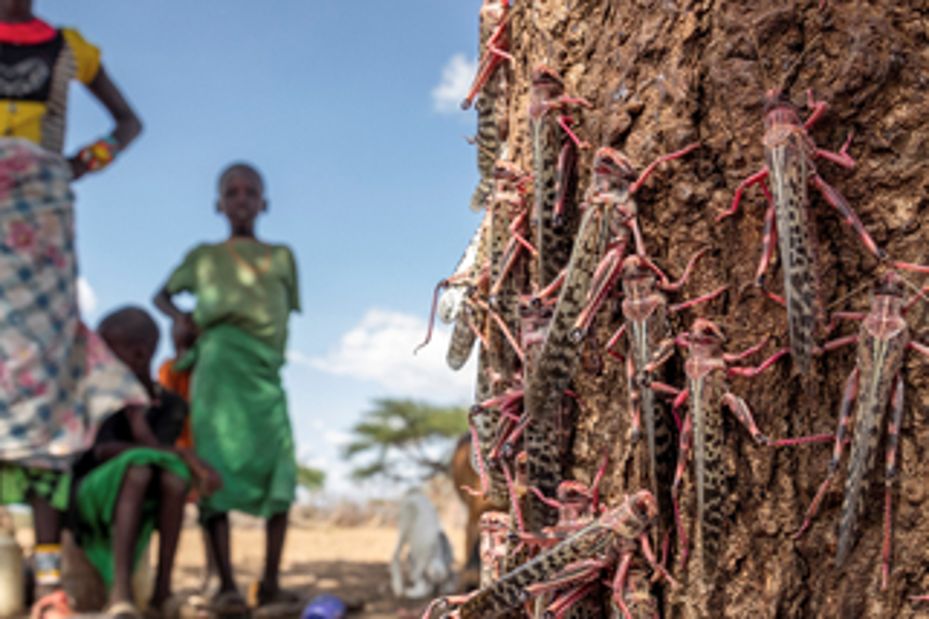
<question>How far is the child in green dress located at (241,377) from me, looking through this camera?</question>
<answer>Its depth is about 2898 mm.</answer>
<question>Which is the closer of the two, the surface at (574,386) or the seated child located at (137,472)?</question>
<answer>The surface at (574,386), by the look of it.</answer>
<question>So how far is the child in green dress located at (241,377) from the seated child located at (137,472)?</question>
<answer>Roughly 436 mm in a straight line.</answer>
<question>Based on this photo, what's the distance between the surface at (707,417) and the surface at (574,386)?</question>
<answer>They're about 117 mm apart.</answer>
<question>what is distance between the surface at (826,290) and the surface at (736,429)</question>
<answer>Around 129 mm.</answer>
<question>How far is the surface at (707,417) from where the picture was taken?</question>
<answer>Maybe 834 mm.</answer>
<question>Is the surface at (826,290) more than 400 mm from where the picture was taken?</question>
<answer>yes</answer>
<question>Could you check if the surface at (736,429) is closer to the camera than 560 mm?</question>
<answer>no</answer>
